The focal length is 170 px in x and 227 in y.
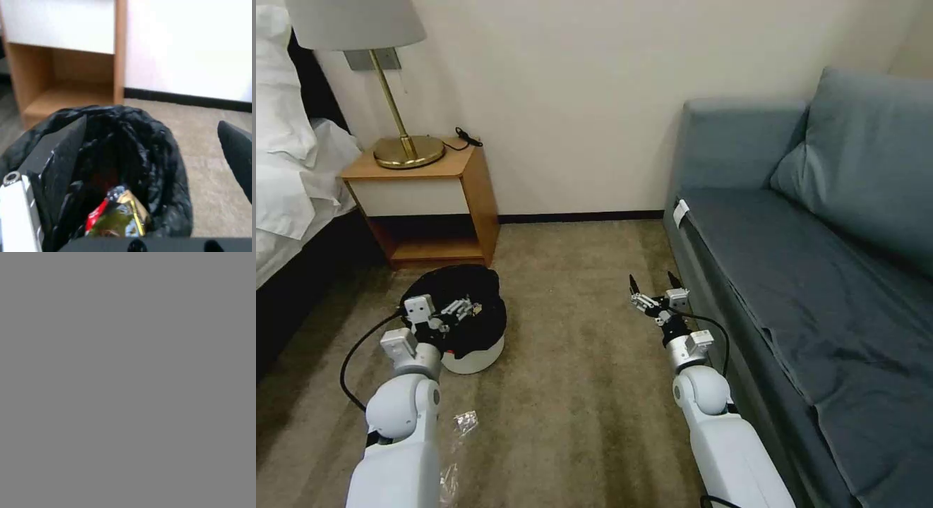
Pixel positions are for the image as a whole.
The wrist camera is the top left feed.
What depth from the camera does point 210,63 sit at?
0.88m

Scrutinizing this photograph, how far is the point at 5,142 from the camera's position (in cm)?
67.9

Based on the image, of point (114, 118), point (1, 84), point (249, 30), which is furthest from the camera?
point (1, 84)

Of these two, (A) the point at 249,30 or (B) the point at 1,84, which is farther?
(B) the point at 1,84

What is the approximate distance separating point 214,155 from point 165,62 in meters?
0.43

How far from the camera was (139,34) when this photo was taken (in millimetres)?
855

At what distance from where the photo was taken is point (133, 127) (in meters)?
0.34

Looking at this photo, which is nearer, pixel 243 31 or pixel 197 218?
pixel 197 218

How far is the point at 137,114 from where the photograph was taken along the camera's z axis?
0.34 m

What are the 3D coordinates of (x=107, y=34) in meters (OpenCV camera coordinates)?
(-0.057, -0.222, 0.556)

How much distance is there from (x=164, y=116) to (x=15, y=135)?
673 mm

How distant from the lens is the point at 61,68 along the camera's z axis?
0.91 meters

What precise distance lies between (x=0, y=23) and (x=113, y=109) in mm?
481

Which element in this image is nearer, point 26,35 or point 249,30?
point 26,35

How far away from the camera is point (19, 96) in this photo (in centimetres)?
67.0

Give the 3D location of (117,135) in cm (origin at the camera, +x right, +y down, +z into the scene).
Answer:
(-1.7, 1.4, 35.4)

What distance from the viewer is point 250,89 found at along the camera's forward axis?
911 mm

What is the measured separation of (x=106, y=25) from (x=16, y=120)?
52.2cm

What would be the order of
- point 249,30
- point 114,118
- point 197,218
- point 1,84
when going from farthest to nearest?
point 1,84
point 249,30
point 197,218
point 114,118

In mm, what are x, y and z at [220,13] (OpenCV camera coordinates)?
(453, -405, 783)

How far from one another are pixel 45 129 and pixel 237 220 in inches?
22.62

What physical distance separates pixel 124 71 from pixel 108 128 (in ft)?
2.03

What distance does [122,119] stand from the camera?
13.43 inches
